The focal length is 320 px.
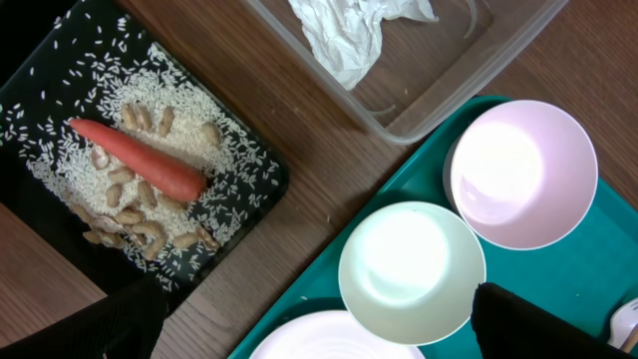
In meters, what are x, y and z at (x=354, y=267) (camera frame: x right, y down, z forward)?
(0.030, 0.077, 0.286)

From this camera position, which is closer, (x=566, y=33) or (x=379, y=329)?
(x=379, y=329)

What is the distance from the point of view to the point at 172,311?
0.310 m

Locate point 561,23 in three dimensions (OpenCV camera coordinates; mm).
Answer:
(223, -145, 296)

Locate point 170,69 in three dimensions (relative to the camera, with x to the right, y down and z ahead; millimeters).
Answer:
(-136, -101, 293)

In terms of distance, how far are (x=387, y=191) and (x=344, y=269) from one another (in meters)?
0.082

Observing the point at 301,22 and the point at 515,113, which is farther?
the point at 301,22

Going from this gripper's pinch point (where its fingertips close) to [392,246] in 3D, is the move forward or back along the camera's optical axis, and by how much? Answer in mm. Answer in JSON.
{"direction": "forward", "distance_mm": 200}

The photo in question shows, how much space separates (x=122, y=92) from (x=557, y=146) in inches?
15.16

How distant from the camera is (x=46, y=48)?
0.291 meters

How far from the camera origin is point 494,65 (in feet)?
0.669

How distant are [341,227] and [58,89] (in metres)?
0.291

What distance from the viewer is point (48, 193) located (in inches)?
11.80

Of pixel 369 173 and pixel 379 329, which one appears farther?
pixel 369 173

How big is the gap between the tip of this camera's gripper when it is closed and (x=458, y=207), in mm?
198

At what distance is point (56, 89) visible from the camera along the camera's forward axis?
0.294m

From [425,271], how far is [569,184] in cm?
14.1

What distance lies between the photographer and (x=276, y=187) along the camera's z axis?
0.987 ft

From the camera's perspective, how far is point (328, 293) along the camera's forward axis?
0.309 metres

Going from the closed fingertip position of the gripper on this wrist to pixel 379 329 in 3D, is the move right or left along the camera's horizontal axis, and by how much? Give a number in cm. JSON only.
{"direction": "right", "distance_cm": 5.0}

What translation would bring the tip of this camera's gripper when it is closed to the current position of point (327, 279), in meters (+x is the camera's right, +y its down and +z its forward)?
(0.008, 0.061, 0.212)

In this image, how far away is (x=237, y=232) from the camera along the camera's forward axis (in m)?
0.305

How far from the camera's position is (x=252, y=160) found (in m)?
0.299

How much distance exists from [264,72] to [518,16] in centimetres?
23.8

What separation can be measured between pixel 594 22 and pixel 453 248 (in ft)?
0.813
